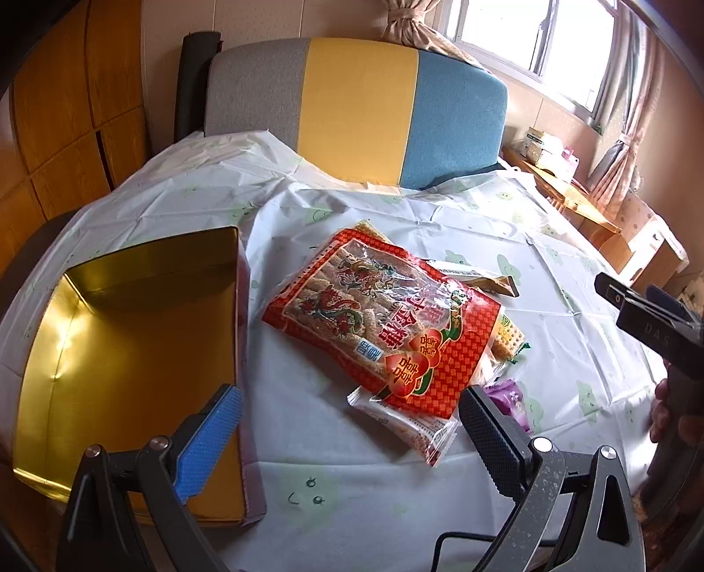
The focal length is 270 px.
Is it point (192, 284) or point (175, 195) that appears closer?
point (192, 284)

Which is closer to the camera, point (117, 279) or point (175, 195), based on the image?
point (117, 279)

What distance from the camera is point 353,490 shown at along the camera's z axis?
0.550ft

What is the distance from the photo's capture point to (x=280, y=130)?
0.761 metres

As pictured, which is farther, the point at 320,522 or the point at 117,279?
the point at 117,279

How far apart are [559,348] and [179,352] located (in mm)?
456

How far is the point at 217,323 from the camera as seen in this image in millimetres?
247

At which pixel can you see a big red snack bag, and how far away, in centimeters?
(379, 317), 23.2 centimeters

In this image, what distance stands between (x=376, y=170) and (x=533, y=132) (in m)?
0.842

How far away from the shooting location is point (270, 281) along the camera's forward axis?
29.0cm

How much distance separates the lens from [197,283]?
0.902 feet

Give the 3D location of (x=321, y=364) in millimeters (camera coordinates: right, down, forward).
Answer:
(-25, 50, 234)

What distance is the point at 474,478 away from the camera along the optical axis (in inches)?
7.03

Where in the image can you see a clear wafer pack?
[409,429]

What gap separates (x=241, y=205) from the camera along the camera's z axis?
379 mm

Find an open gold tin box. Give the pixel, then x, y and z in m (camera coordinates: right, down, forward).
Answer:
(132, 352), at (-0.225, 0.047, 0.211)

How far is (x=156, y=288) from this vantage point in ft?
0.864

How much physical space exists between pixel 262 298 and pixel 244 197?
225mm

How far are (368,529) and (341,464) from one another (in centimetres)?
5.7

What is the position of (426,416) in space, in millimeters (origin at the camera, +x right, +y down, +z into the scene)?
(62, 89, 201)
